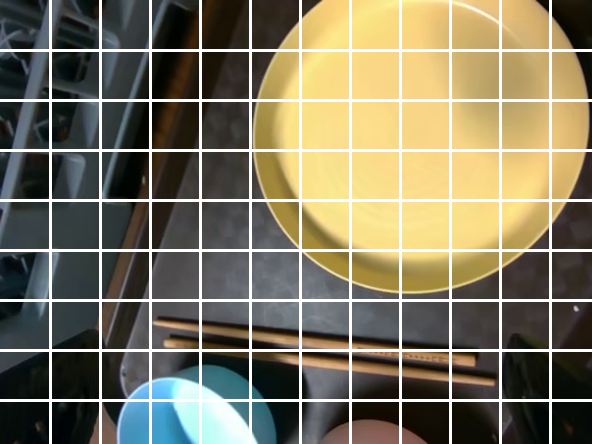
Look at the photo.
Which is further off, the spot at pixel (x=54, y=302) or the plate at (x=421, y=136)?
The spot at pixel (x=54, y=302).

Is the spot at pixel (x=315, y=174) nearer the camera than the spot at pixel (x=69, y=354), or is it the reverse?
The spot at pixel (x=69, y=354).

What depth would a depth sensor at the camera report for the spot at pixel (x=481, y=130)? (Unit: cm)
Approximately 22.9 cm.

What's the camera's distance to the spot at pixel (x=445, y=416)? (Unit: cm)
Approximately 25.7 cm.

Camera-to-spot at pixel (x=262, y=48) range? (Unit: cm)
Approximately 27.0 cm.

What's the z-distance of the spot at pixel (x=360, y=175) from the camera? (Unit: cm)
Approximately 25.6 cm.

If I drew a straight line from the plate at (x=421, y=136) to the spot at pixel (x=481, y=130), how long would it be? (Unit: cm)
Approximately 3.4 cm.

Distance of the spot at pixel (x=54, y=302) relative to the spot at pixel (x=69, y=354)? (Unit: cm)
Approximately 25.6 cm.

